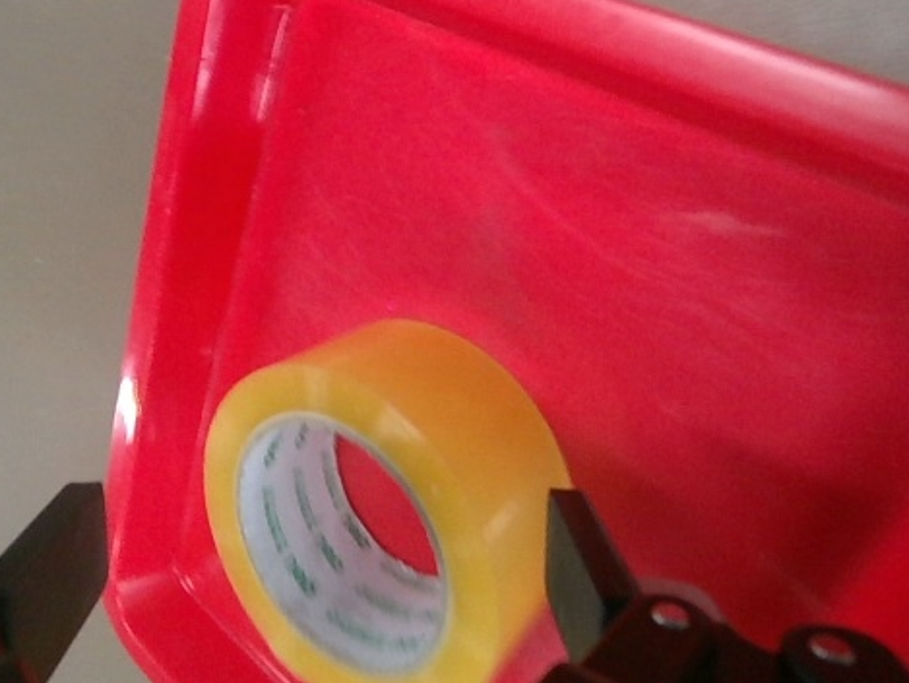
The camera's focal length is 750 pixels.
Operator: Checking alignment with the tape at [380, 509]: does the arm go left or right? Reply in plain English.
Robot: right
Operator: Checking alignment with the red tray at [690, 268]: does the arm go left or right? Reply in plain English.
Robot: right
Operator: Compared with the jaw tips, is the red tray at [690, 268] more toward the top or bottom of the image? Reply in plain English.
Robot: The red tray at [690, 268] is closer to the top edge than the jaw tips.
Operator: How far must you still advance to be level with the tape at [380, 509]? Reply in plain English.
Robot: Close to 10.5 cm.
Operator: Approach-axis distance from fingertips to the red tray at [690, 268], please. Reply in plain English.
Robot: 3.4 cm.
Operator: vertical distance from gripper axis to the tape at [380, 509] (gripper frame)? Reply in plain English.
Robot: Offset is 5.4 cm down.
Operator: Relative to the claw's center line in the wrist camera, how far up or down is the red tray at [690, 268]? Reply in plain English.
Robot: A correction of 4.7 cm up.
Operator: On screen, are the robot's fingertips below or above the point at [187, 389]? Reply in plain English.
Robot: The robot's fingertips appear below the point at [187, 389] in the picture.
